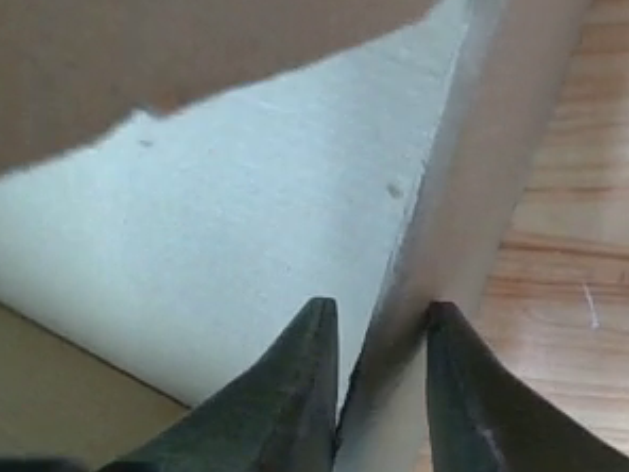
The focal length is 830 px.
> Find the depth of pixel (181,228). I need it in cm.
21.6 cm
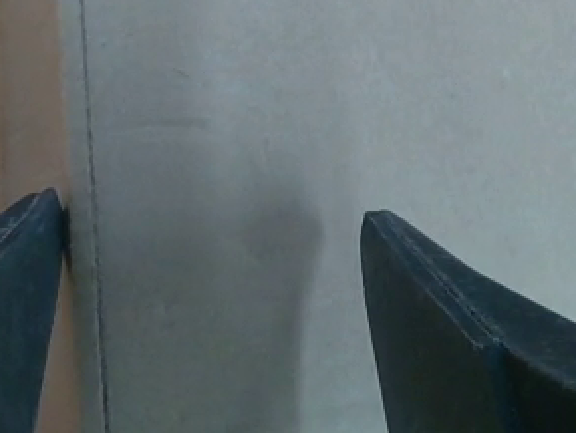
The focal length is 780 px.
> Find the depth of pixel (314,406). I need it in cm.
15.8 cm
